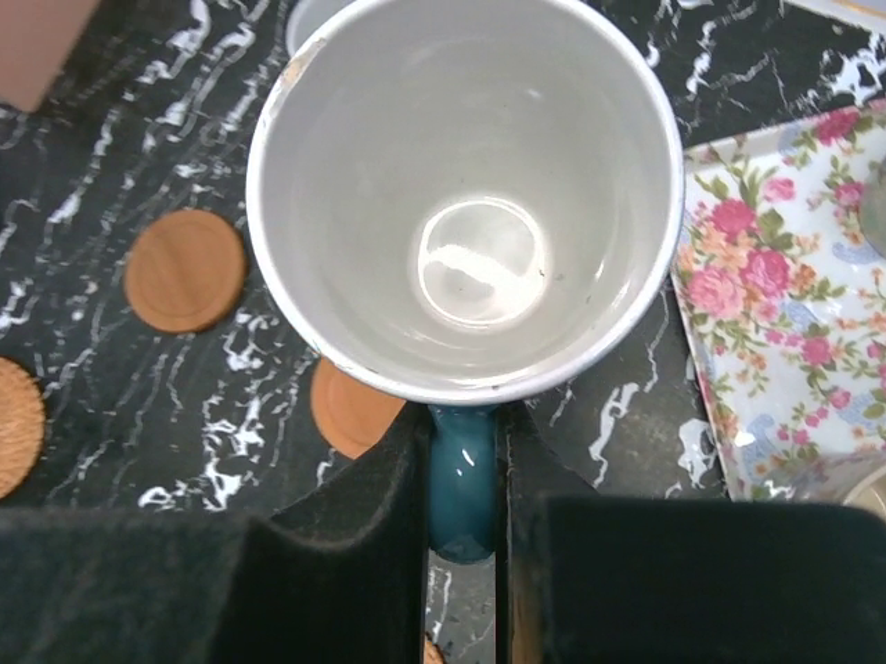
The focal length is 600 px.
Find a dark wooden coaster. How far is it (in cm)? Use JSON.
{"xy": [186, 262], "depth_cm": 42.0}
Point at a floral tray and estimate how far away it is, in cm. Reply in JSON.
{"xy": [863, 356], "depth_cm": 34.8}
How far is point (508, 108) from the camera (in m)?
0.131
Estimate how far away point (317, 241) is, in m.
0.121
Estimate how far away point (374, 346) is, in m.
0.121
